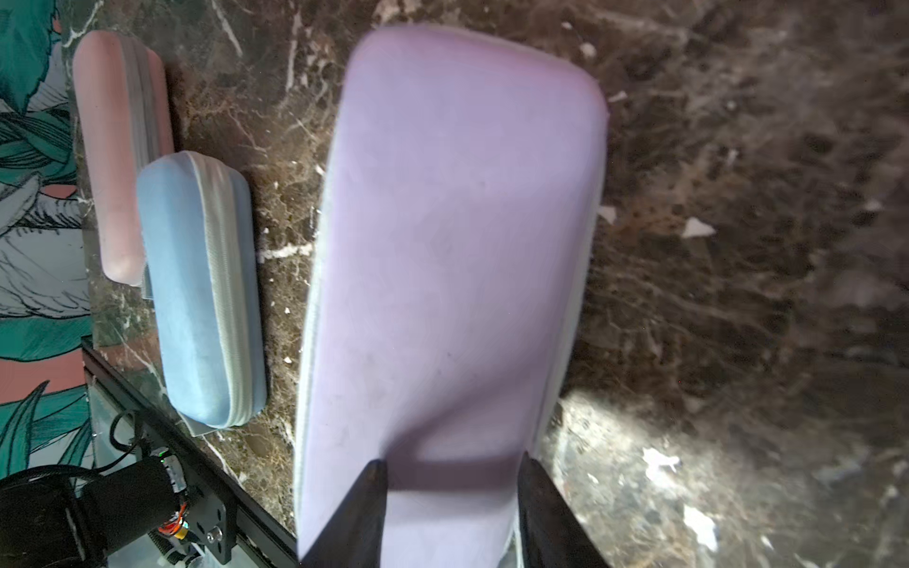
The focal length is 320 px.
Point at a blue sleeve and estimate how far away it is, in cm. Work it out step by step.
Pixel: (196, 295)
Opposite edges: (187, 151), (223, 428)
Size in pixels = sqrt((223 - 187)^2 + (428 - 151)^2) = 279 px
Physical size ≈ 17.1 cm
Depth = focal length * physical size / size in pixels = 320 * 17.1 / 279 = 19.6 cm
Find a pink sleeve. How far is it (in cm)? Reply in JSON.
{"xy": [122, 147], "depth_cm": 23.2}
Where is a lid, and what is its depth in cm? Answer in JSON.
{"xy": [457, 221], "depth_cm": 8.4}
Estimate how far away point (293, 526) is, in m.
0.254
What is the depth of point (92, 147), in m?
0.241
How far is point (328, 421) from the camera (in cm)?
9.3
